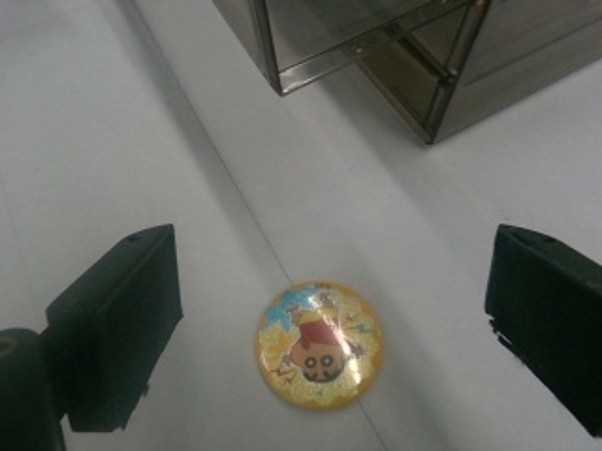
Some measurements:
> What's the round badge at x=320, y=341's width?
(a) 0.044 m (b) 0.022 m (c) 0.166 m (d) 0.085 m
a
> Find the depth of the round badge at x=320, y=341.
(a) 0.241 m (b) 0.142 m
b
